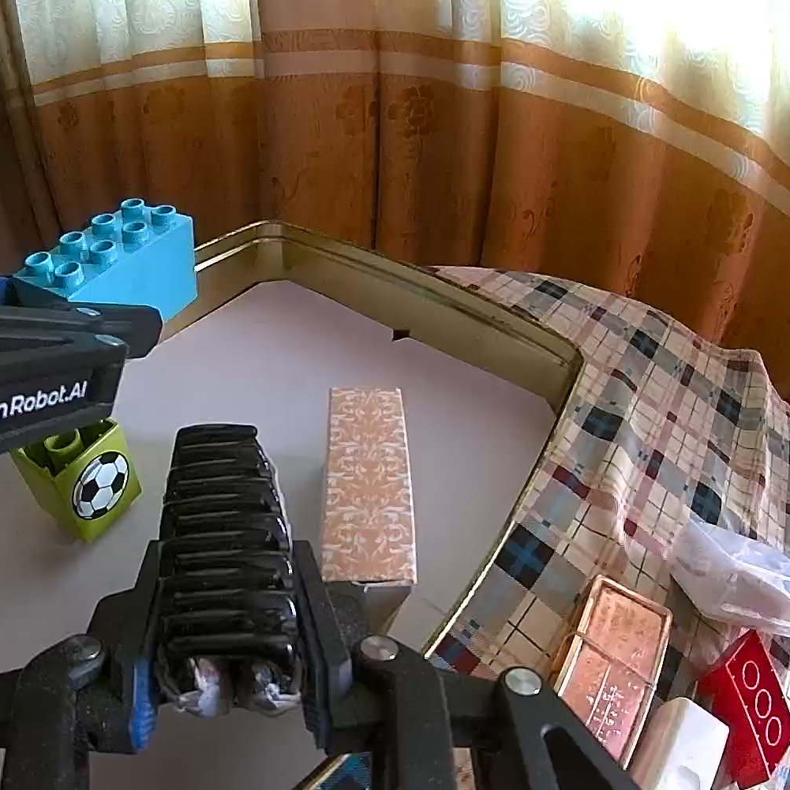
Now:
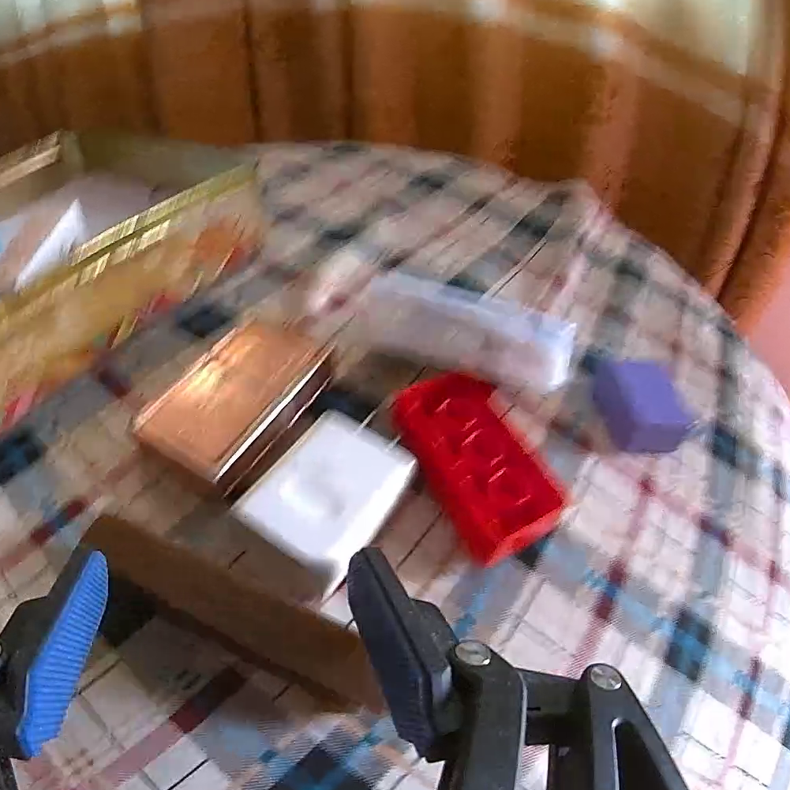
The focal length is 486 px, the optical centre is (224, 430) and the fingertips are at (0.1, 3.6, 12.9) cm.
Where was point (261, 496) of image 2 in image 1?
[658, 789]
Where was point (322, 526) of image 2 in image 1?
out of view
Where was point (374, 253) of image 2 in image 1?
[637, 457]
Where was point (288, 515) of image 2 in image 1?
out of view
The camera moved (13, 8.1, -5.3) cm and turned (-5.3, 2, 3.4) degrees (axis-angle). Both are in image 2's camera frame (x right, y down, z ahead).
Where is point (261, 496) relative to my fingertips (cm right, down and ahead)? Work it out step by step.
Same point in image 1: (658, 789)
Lens distortion: too large to triangulate
Estimated depth ~ 13.8 cm
Right of the camera = (x - centre x) * depth / focal length = (261 - 224) * 13.8 / 486 = 1.1 cm
Down from the camera = (y - centre y) * depth / focal length = (496 - 430) * 13.8 / 486 = 1.9 cm
Offset = (right, down, depth) - fingertips = (1.1, 1.9, 13.8) - (0.1, 3.6, 12.9) = (1.0, -1.7, 0.9) cm
Between the fingers? maybe
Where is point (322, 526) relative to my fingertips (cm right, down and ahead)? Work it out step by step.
Same point in image 1: out of view, so can't triangulate
Estimated depth ~ 12.9 cm
Right of the camera = (x - centre x) * depth / focal length = (322 - 224) * 12.9 / 486 = 2.6 cm
Down from the camera = (y - centre y) * depth / focal length = (526 - 430) * 12.9 / 486 = 2.5 cm
Offset = (right, down, depth) - fingertips = (2.6, 2.5, 12.9) - (0.1, 3.6, 12.9) = (2.5, -1.1, 0.0) cm
Between the fingers? maybe
